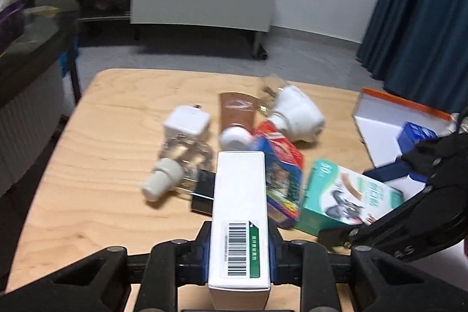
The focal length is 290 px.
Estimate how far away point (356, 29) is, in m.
1.67
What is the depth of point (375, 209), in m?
0.24
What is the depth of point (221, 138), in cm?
28.6
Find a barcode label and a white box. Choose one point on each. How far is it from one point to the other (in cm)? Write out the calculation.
Barcode label: pixel (236, 247), depth ≈ 11.6 cm
White box: pixel (239, 271), depth ≈ 10.8 cm
Gap in the image plane ≈ 0.8 cm
Depth gap = 11.6 − 10.8 = 0.8 cm
Total distance = √(gap in the image plane² + depth gap²) = √(0.8² + 0.8²) = 1.1 cm
